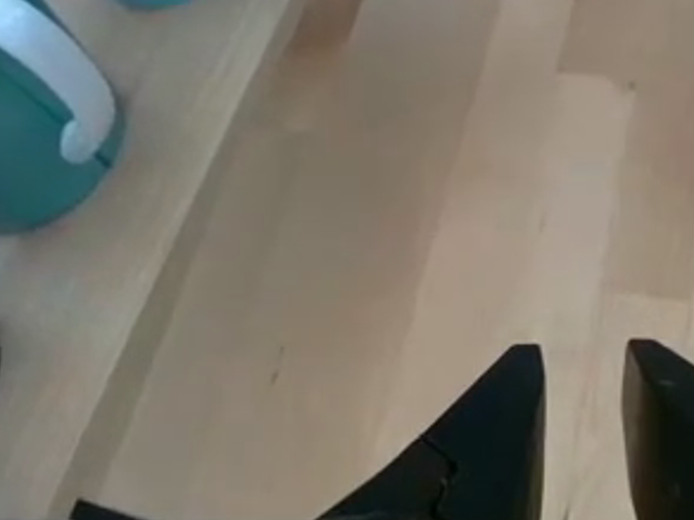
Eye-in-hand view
> What's the range from the camera to pixel (58,195)?
Roughly 30.7 centimeters.
> Range to pixel (497,60)?
Roughly 46.0 centimeters.
> What depth would a depth sensor at the camera report for pixel (388,269)?
Roughly 42.9 centimeters.
> Between pixel (324,243) and pixel (219,105), which is nearer the lens?
Pixel (219,105).
> I'd like the distance from the camera to pixel (426,376).
Roughly 39.6 centimeters.
> depth of pixel (310,283)
Roughly 44.2 centimeters.
